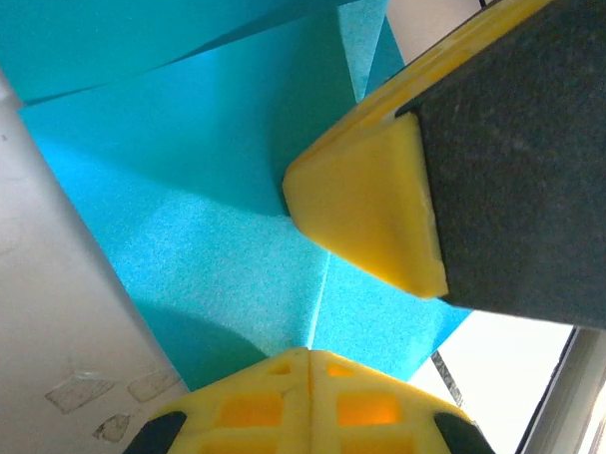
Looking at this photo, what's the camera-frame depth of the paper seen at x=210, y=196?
About 8.3 centimetres
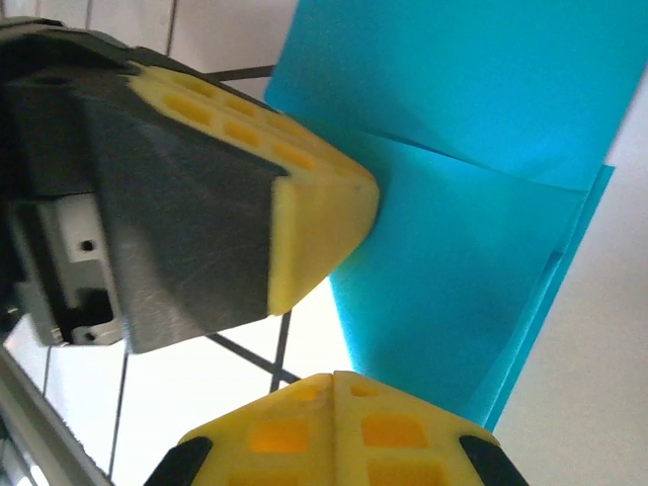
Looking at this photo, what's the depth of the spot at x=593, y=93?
About 8.1 centimetres
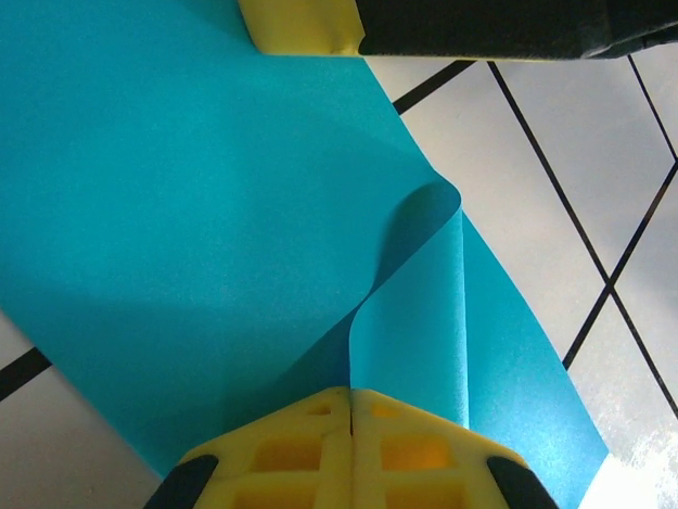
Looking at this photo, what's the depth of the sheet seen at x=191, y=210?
About 8.6 centimetres
